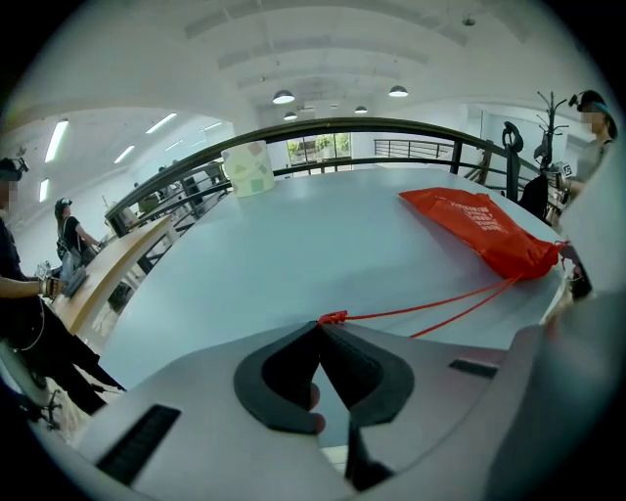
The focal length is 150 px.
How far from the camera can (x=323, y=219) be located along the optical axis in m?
0.280

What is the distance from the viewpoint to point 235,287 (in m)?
0.170

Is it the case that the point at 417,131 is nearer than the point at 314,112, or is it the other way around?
the point at 417,131

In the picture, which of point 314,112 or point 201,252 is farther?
point 314,112

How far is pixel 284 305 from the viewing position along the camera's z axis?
144mm

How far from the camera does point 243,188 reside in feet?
1.618

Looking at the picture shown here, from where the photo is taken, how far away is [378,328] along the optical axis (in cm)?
11.4

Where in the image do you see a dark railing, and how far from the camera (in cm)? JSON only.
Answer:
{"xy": [392, 126], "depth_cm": 61.1}

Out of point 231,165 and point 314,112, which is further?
point 314,112

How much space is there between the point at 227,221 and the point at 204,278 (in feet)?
0.661

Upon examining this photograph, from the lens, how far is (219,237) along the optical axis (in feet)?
0.928

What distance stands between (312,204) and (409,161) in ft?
2.787

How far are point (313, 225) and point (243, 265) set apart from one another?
0.452ft

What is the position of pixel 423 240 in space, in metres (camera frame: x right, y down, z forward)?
(0.165, -0.012, 0.196)

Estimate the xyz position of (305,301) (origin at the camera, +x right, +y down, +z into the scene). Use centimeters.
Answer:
(-0.9, 5.5, 14.6)

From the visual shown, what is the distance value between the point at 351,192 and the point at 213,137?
563.0 cm

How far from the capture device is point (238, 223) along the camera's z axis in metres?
0.323

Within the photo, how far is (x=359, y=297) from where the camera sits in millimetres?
141
